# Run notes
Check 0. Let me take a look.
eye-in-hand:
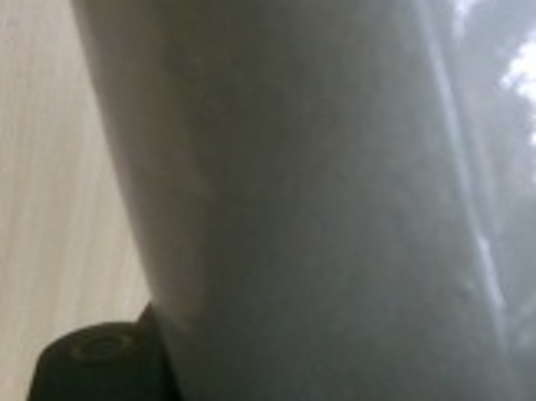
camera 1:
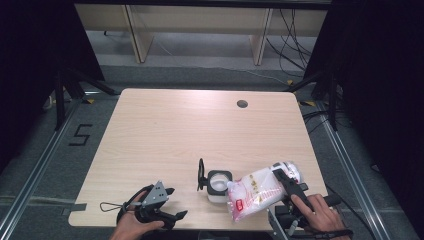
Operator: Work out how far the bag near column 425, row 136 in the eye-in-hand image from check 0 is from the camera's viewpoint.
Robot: 5.9 cm
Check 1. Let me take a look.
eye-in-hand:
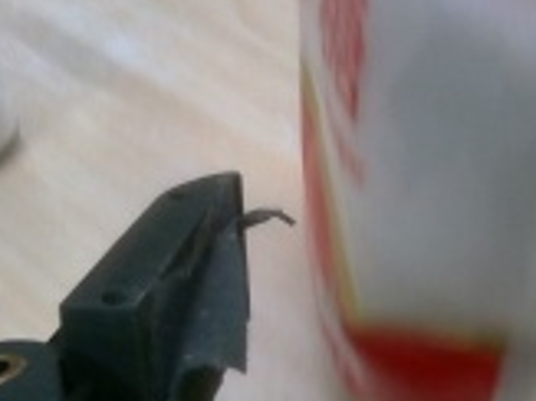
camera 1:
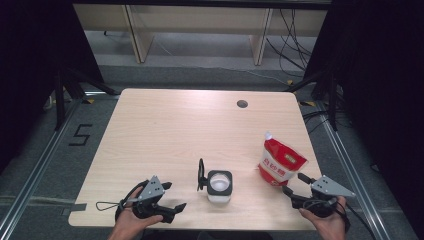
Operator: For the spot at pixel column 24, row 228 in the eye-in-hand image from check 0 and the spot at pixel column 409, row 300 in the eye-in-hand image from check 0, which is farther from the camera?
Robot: the spot at pixel column 24, row 228 in the eye-in-hand image from check 0
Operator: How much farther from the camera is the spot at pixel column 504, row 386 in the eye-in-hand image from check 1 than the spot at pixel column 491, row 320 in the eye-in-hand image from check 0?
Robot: 5.0 cm
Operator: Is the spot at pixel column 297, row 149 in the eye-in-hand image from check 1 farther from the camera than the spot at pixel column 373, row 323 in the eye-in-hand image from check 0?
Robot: yes
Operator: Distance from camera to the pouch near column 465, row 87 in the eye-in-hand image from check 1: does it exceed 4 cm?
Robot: yes
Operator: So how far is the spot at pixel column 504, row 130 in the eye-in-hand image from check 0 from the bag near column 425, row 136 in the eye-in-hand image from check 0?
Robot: 0.7 cm
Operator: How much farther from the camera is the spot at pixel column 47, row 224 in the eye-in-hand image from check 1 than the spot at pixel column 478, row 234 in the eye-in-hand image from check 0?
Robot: 16.5 cm
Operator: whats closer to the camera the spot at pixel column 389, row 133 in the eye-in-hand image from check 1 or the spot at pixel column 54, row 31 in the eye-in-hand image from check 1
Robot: the spot at pixel column 389, row 133 in the eye-in-hand image from check 1
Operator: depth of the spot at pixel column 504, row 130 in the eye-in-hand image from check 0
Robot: 6.0 cm
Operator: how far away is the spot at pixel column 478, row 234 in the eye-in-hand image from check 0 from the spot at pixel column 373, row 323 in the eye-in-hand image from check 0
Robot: 1.2 cm
